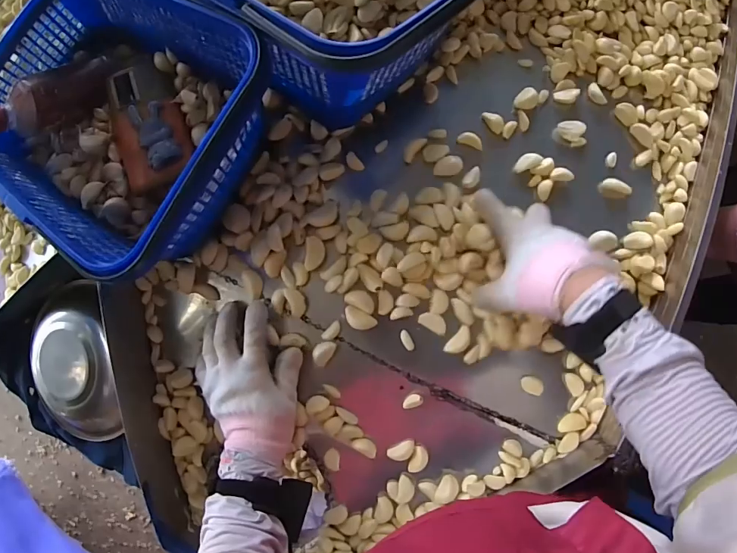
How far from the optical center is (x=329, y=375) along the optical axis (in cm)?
47.9

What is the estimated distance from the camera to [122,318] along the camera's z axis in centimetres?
44.8

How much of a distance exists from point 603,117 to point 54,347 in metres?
0.706

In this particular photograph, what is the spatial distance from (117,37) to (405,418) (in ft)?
1.903

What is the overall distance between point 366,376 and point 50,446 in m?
1.485

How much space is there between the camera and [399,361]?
0.474 meters

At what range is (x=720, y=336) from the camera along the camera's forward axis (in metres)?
1.251

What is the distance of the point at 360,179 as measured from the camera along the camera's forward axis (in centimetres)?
49.5

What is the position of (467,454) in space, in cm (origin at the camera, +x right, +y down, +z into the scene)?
(11.0, 20.2, 49.2)

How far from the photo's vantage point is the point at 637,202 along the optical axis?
0.484 meters

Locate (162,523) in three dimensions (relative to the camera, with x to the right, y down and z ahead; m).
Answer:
(-0.238, 0.269, 0.428)

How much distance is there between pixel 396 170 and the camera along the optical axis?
19.56 inches

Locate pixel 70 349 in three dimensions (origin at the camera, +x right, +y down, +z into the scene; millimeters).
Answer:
(-346, 78, 449)

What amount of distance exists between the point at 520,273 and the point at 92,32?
0.576 metres

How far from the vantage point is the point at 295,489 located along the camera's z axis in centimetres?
45.4

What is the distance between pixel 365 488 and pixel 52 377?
0.394 m

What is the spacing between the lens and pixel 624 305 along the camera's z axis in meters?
0.318
